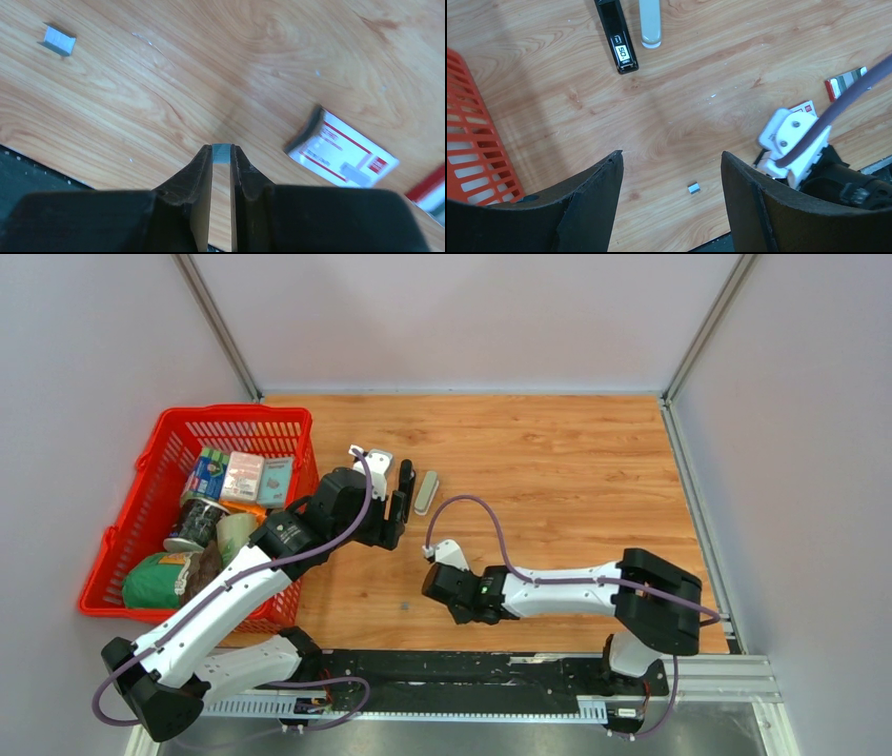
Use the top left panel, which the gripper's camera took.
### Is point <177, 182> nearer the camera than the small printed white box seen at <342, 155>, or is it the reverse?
point <177, 182>

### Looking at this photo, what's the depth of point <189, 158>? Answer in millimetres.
164 mm

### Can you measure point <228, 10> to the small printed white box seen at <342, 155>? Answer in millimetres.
118 mm

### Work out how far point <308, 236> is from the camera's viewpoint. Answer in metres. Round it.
0.03 m

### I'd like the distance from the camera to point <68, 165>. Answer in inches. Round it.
7 in

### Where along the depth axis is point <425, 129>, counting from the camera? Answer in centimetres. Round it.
16 cm

